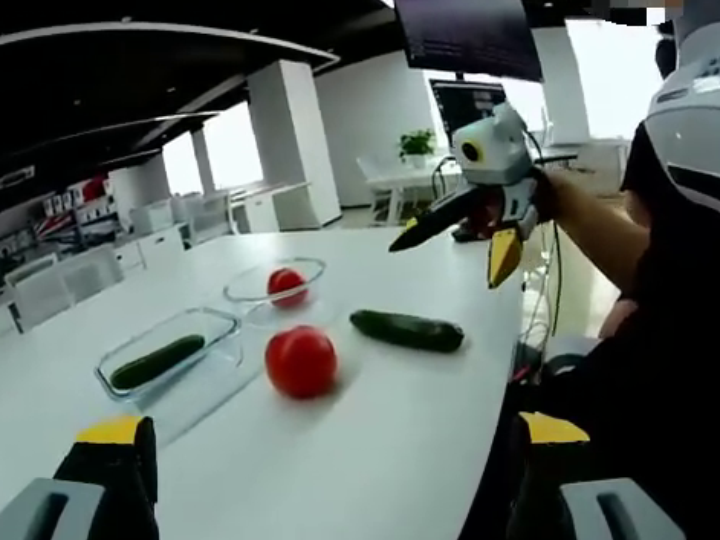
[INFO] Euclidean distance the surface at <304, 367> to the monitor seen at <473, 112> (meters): 0.92
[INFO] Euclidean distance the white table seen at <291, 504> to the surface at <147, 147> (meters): 7.36
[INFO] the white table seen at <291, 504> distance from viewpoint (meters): 0.20
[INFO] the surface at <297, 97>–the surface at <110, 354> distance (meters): 4.41
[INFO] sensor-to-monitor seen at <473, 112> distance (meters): 0.88
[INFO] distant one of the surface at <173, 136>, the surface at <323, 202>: surface at <173, 136>
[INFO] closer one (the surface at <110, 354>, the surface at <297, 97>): surface at <110, 354>
